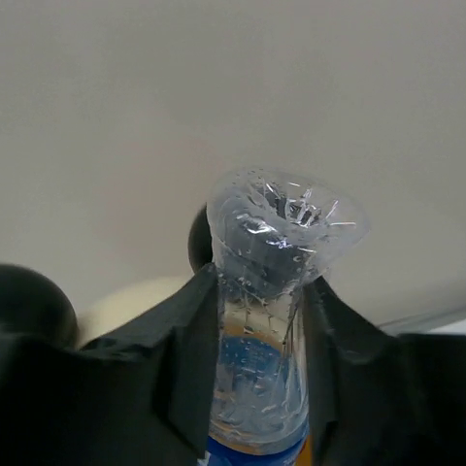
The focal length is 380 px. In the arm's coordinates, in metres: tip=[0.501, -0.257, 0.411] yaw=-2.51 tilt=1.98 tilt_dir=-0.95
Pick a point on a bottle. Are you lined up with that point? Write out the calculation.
Bottle: pixel (280, 225)
Where the gripper would land if lowered vertically: (263, 279)
Gap right in the picture ≈ 0.007 m
Gap up in the picture ≈ 0.000 m
Picture right, in the arm's axes = (cos(yaw), sin(yaw)) = (cos(-2.51), sin(-2.51)) = (-0.807, -0.590)
Picture up, in the arm's axes = (-sin(yaw), cos(yaw)) = (0.590, -0.807)
Move = gap right × picture right + gap up × picture up = 0.007 × (-0.807, -0.590) + 0.000 × (0.590, -0.807) = (-0.006, -0.004) m
Goal = tip + move = (0.501, -0.257) + (-0.006, -0.004) = (0.495, -0.261) m
Length of the move = √((-0.006)² + (-0.004)²) = 0.007 m
Lined up (within 0.02 m)? 0.007 < 0.02, so yes
